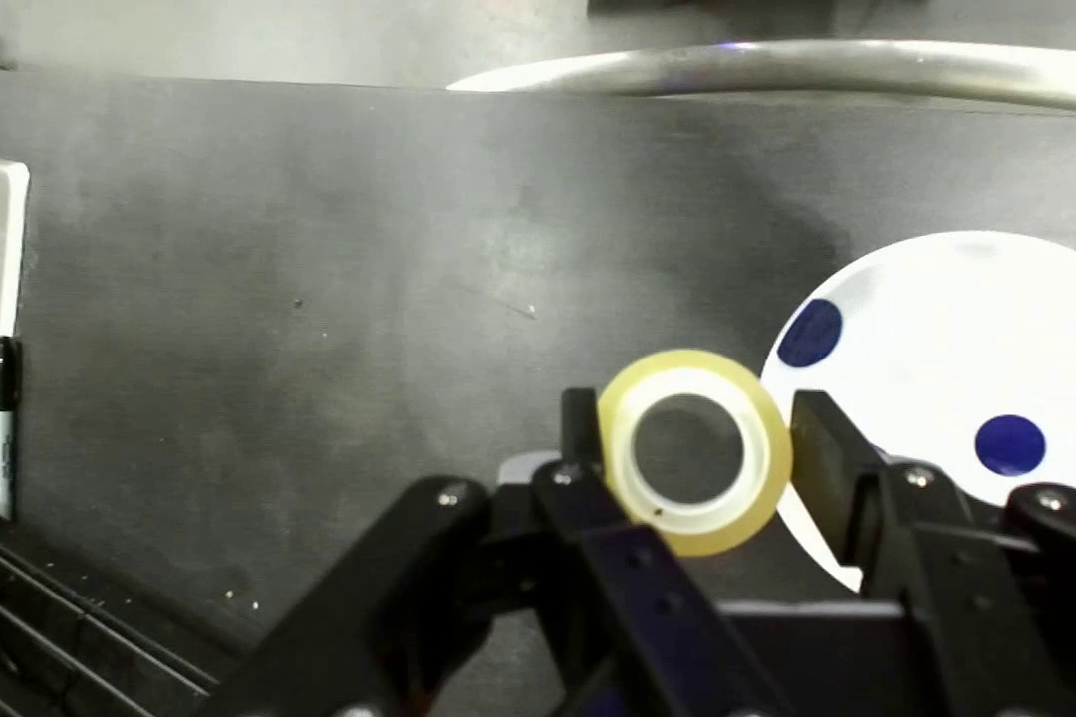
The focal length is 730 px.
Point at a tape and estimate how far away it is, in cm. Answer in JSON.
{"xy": [706, 526], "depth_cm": 16.6}
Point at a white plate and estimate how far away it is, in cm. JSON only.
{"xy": [993, 355], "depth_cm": 26.9}
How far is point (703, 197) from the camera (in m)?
0.32
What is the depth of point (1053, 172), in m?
0.27
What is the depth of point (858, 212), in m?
0.29
